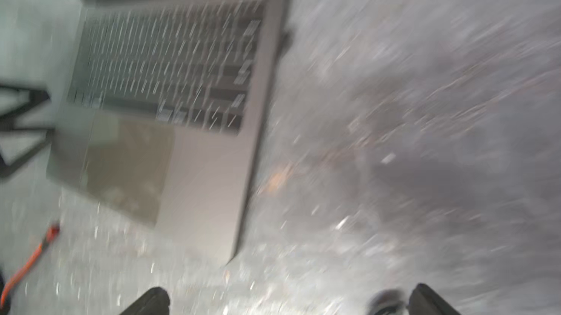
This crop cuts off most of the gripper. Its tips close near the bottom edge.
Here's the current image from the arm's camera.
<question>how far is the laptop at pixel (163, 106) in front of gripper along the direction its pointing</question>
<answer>18.0 cm.</answer>
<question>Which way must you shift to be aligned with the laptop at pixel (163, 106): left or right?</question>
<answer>Left, no doubt.</answer>
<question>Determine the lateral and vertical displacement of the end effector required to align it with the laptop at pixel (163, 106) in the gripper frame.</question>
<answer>Move the gripper 12.3 cm to the left and 2.4 cm up.</answer>
